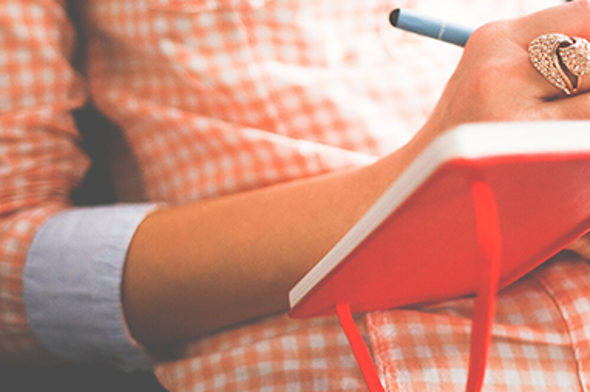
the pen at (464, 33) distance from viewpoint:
37 cm.
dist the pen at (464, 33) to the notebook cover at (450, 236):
14 cm.
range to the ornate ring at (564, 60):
30 cm.
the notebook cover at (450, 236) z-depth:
26 cm.
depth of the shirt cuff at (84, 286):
38 cm.
